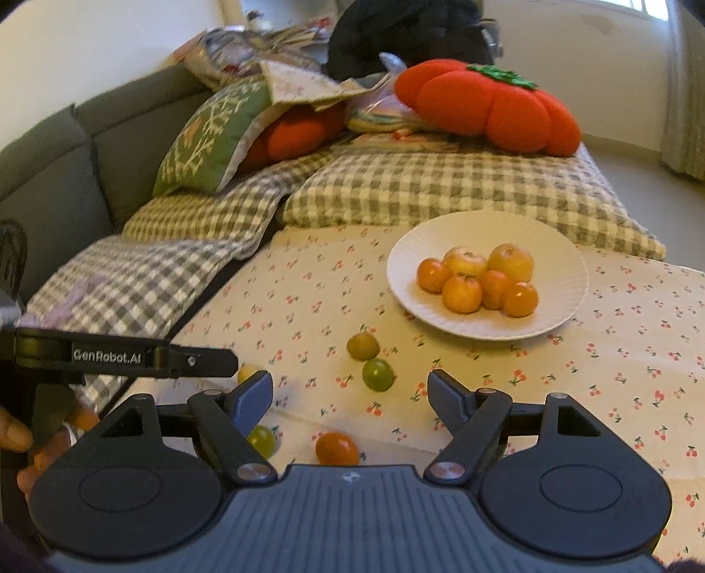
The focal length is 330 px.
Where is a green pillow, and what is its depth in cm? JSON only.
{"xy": [211, 136], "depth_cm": 53.6}
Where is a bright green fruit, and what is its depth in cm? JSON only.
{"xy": [377, 374], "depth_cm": 27.2}
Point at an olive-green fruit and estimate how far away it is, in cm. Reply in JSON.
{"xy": [363, 345], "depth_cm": 30.2}
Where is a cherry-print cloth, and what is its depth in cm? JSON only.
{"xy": [617, 352], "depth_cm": 24.0}
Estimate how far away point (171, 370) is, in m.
0.16
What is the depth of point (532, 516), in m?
0.04
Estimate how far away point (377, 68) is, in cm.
96.2
